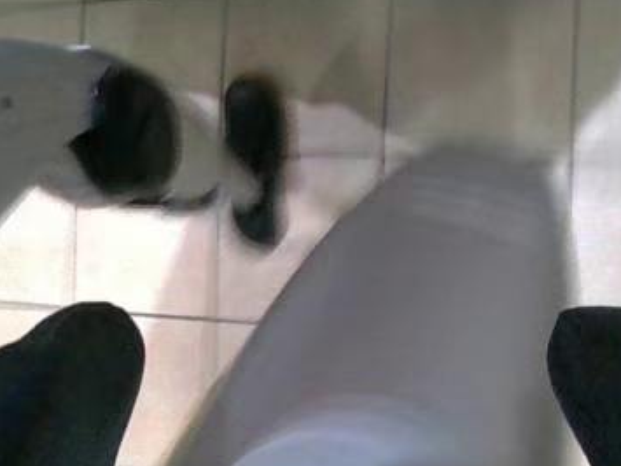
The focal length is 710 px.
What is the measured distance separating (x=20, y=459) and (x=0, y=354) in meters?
0.020

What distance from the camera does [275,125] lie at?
710 millimetres

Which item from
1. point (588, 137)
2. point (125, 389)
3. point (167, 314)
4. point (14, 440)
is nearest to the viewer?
point (14, 440)

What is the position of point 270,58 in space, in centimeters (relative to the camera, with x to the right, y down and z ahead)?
(-4.1, -17.3, 71.7)

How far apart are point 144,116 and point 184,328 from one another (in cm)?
41.1

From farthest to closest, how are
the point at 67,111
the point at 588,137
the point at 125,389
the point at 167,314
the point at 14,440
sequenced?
the point at 167,314 → the point at 588,137 → the point at 67,111 → the point at 125,389 → the point at 14,440

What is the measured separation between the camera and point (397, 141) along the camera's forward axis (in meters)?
0.692

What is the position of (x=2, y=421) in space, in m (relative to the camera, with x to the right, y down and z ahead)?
(-0.031, 0.019, 0.069)

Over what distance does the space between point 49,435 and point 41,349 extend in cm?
1.4

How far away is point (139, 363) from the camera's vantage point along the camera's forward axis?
0.355ft

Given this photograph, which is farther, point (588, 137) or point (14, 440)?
point (588, 137)

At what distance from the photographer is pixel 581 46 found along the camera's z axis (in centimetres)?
65.5

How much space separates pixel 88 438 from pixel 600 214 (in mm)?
651

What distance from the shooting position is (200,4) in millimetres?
732

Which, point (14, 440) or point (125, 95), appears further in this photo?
point (125, 95)

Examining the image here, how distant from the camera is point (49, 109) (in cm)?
33.7

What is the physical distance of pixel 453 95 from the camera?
67.9cm

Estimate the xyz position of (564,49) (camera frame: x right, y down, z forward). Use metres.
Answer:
(0.231, -0.166, 0.657)

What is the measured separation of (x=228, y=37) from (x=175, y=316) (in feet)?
0.984

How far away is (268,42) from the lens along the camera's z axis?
0.716 m

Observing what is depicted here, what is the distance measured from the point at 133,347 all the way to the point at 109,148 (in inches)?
11.81

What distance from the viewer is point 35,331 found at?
88 mm

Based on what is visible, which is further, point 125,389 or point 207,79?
point 207,79
